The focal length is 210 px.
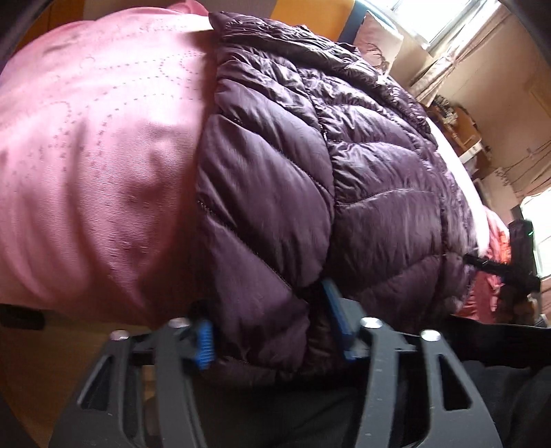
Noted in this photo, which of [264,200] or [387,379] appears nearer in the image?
[387,379]

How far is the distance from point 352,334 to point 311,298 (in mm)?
31

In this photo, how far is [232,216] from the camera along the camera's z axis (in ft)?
0.25

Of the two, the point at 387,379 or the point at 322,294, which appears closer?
the point at 387,379

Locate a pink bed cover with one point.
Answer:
[96,145]

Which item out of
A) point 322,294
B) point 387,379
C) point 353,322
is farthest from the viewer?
point 322,294

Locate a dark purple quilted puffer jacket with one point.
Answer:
(310, 165)

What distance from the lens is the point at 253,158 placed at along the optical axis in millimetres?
82

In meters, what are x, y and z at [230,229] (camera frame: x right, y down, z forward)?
(-0.017, 0.000, 0.078)

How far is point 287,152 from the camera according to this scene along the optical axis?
0.306 ft

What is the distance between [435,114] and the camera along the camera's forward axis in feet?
4.03

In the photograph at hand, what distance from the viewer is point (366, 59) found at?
719mm

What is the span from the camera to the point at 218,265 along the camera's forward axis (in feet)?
0.24

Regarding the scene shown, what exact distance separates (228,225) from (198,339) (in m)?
0.04

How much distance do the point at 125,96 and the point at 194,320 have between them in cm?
15.6

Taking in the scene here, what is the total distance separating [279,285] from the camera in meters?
0.08

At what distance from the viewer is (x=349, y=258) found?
0.09m

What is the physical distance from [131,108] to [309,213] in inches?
5.17

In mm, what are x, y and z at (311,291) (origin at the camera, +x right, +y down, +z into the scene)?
(16, 28, 92)
